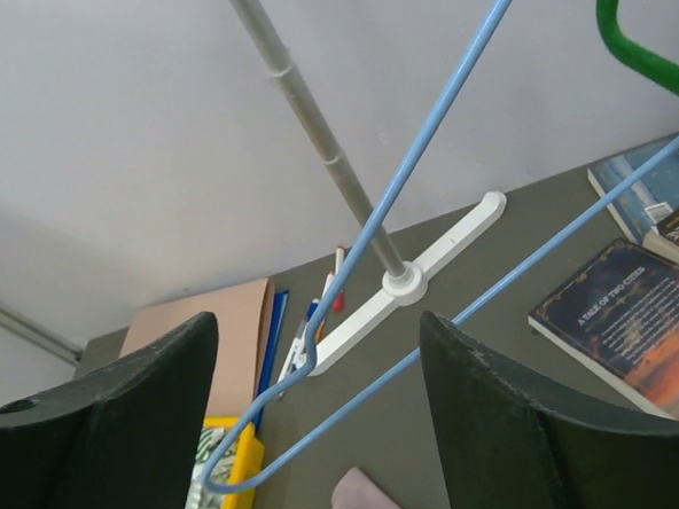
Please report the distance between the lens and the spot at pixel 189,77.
Close to 52.7 cm.
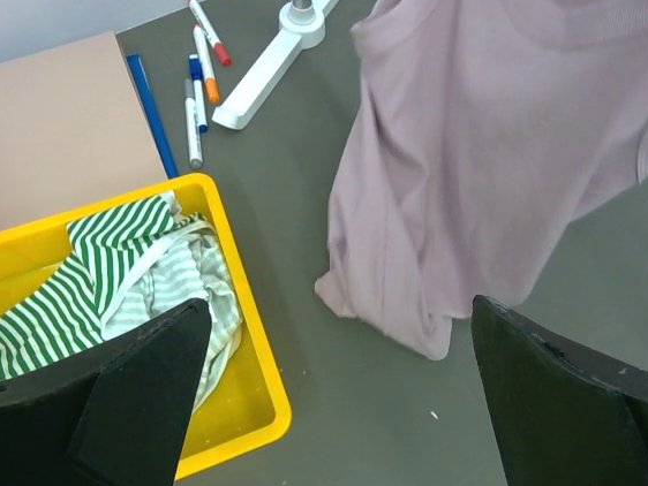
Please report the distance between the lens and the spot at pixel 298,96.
Close to 54.4 cm.
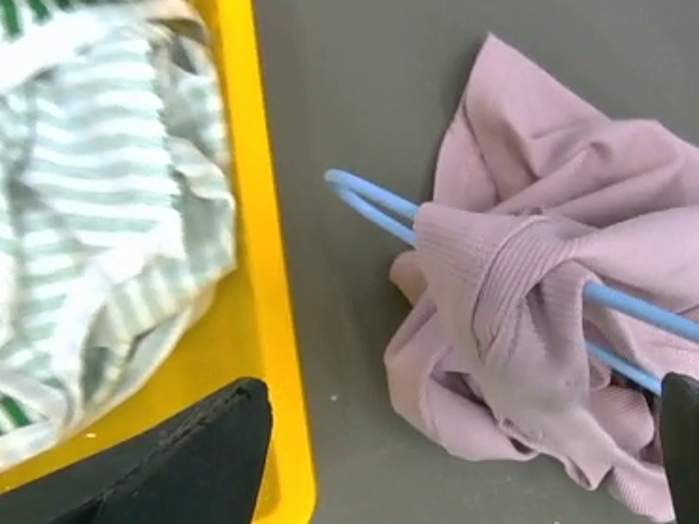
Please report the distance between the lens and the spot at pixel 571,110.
Close to 35.5 cm.
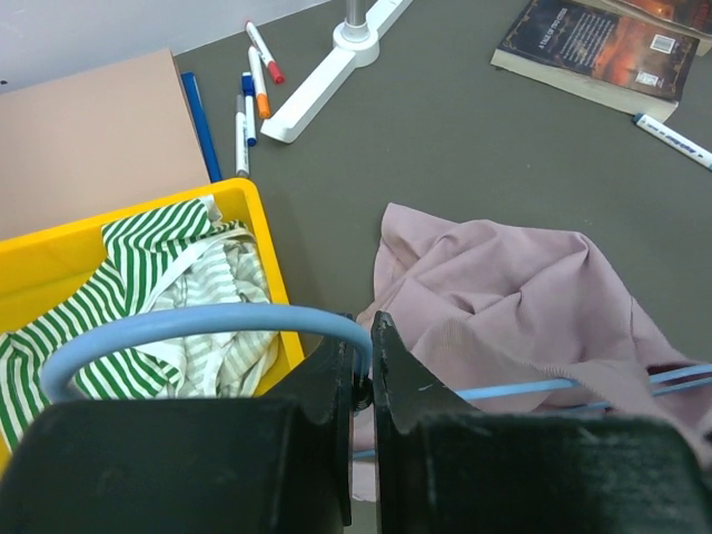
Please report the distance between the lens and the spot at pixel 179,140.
Close to 45.6 cm.
